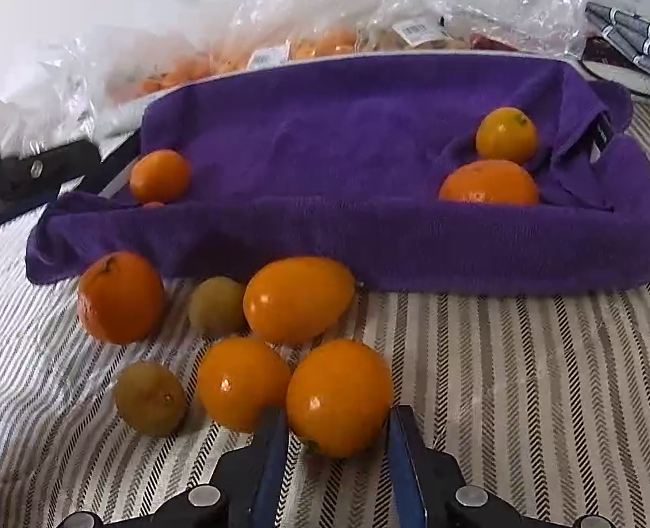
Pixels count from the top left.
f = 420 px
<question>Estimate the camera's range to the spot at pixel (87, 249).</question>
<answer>Somewhere near 221 millimeters.</answer>
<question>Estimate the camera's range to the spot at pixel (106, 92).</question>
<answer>Somewhere near 383 millimeters.</answer>
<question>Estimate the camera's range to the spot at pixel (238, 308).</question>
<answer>Somewhere near 162 millimeters.</answer>
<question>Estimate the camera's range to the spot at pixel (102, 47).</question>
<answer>Somewhere near 356 millimeters.</answer>
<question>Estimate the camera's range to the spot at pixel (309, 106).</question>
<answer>Somewhere near 321 millimeters.</answer>
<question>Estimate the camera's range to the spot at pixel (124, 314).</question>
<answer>Somewhere near 165 millimeters.</answer>
